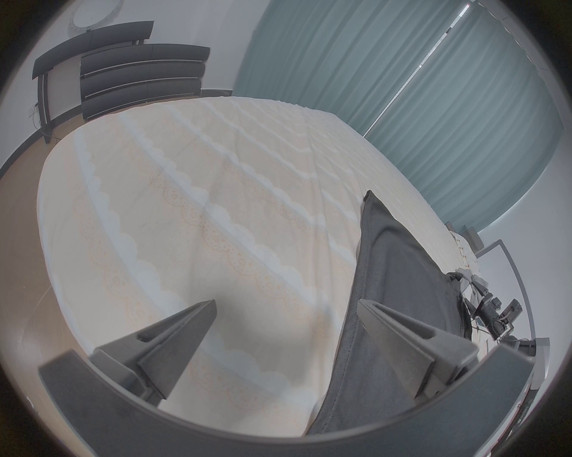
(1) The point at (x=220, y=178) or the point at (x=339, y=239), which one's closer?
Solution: point at (x=220, y=178)
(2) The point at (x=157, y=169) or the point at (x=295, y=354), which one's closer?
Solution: point at (x=295, y=354)
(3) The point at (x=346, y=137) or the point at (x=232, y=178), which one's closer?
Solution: point at (x=232, y=178)
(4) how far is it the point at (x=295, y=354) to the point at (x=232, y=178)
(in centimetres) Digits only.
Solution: 17.9
